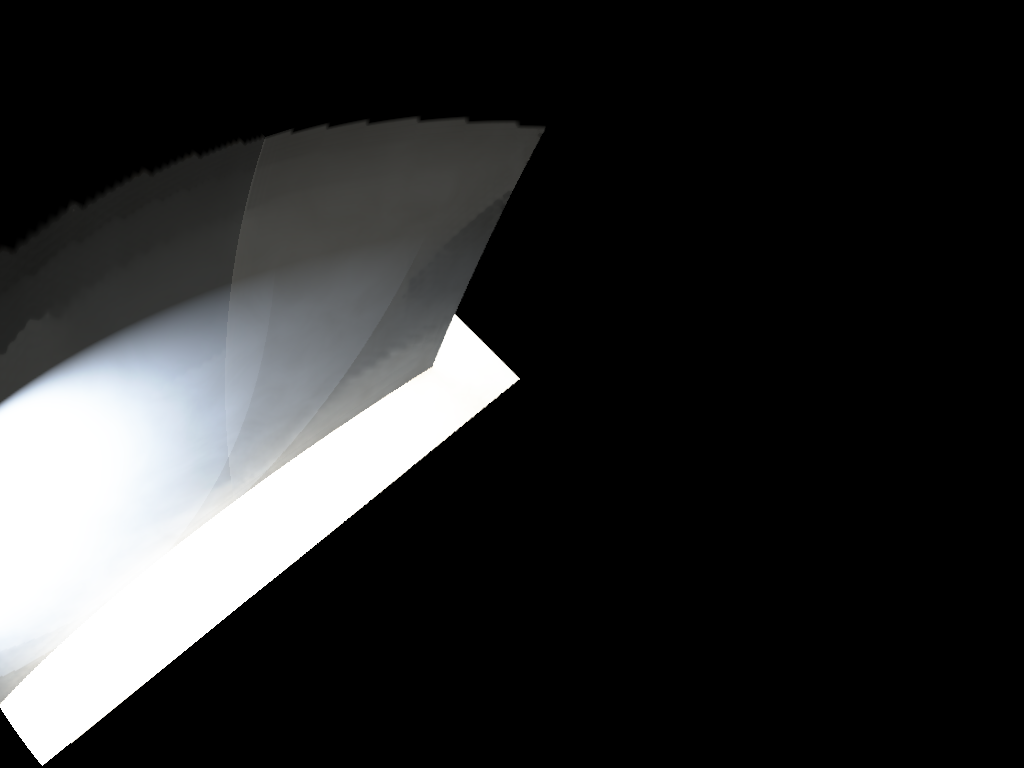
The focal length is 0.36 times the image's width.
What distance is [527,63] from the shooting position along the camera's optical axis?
101.1 centimetres

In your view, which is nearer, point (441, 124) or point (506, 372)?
point (441, 124)

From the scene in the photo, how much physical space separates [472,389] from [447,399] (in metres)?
0.26

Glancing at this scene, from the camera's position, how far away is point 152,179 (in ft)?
1.42

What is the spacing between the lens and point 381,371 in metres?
2.31

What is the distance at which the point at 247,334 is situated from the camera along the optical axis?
3.567 ft

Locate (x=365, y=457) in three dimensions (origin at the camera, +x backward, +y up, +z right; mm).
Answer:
(-2390, -516, -1028)

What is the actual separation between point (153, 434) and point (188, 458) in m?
0.33

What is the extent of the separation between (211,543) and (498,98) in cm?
283.1

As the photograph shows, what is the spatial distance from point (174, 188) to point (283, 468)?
2.03 m

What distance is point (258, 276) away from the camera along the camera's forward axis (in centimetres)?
95.3

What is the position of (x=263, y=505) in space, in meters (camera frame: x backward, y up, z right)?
(-1.894, -0.786, -1.608)

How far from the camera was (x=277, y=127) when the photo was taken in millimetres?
620

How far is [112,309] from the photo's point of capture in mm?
527

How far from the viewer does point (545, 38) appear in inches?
36.68

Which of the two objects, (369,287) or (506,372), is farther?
(506,372)

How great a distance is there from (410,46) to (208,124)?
0.57 meters

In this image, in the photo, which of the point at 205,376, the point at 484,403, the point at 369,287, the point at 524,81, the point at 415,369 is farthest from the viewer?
the point at 484,403

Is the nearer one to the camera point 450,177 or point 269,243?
point 269,243

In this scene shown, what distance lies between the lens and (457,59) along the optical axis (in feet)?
2.69

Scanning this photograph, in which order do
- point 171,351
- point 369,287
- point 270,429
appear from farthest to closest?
point 270,429 > point 369,287 > point 171,351

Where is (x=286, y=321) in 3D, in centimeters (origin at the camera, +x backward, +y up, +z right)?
(-122.8, 24.4, -88.2)

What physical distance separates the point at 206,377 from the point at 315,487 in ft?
4.32
